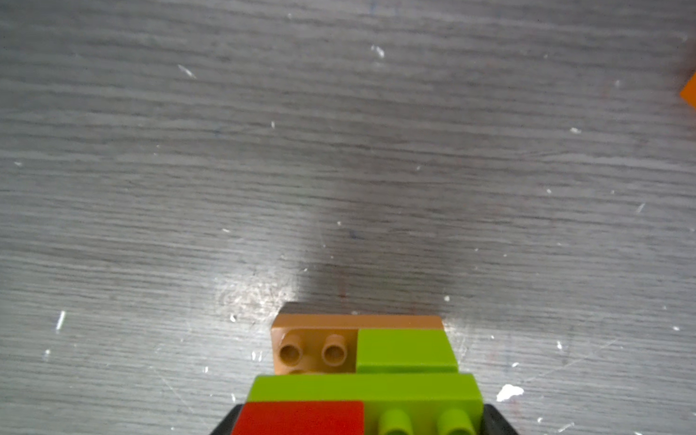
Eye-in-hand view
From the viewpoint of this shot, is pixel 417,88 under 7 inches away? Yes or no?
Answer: yes
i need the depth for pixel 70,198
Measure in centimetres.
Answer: ~12.2 centimetres
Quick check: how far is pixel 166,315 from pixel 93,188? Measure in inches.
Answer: ~2.0 inches
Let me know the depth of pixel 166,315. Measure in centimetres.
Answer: ~12.9 centimetres
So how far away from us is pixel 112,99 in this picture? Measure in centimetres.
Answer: ~11.3 centimetres
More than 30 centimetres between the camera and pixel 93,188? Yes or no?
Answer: no
